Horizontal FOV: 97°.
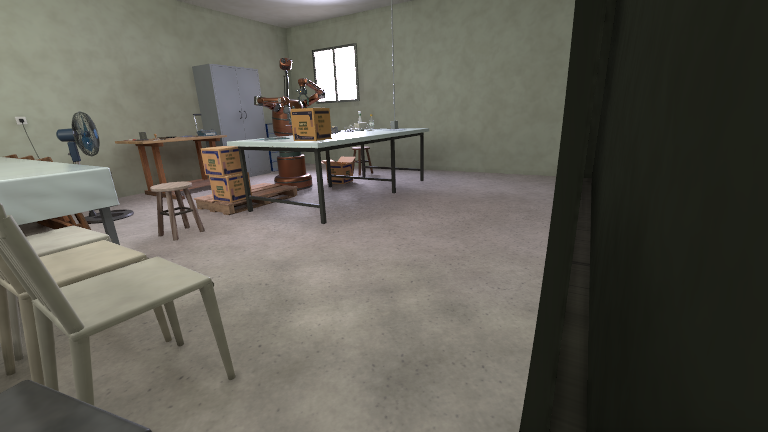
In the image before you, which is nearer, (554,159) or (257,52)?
(554,159)

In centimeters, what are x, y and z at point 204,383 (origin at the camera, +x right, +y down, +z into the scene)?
(-69.2, 64.5, 130.5)

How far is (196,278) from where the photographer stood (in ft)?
3.898

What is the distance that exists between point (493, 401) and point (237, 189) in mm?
3277

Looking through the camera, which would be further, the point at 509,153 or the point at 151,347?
the point at 509,153

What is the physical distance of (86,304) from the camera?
104.3 centimetres

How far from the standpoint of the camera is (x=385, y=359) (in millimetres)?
1396

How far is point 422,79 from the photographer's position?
18.606ft

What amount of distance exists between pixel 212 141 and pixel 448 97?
373.4 centimetres

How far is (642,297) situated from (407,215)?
9.361 feet

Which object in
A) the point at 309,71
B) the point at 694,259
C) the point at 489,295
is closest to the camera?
the point at 694,259

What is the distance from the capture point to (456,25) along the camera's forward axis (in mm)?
5181

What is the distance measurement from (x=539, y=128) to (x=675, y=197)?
5119mm

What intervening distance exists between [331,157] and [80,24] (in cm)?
409.5

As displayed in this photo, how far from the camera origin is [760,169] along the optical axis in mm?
221

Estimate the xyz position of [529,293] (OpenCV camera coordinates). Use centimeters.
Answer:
(79.7, 42.5, 185.5)

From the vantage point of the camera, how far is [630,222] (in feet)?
2.408

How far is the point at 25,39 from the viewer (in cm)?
375.1

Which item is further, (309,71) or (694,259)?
(309,71)

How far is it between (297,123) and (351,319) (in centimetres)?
208.5

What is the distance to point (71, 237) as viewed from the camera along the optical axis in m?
1.678

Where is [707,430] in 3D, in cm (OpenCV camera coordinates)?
(23.5, 15.6, 24.6)

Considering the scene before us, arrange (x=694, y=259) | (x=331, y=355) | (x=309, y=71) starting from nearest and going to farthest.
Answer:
(x=694, y=259)
(x=331, y=355)
(x=309, y=71)
